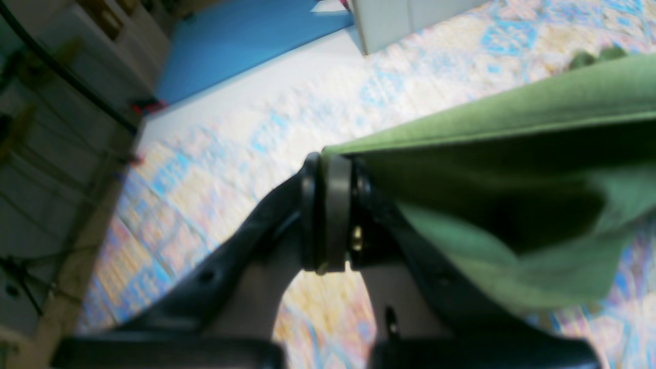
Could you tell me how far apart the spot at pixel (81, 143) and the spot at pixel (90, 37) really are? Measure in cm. roughly 91 centimetres
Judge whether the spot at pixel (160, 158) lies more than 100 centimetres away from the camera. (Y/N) N.
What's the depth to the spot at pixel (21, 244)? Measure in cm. 180 centimetres, roughly.
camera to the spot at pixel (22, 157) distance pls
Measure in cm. I'd estimate 193 centimetres.
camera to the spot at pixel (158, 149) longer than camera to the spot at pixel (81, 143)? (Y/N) N.
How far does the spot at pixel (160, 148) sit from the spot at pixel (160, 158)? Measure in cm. 5 centimetres
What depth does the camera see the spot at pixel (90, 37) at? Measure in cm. The spot at pixel (90, 37) sits about 234 centimetres away.
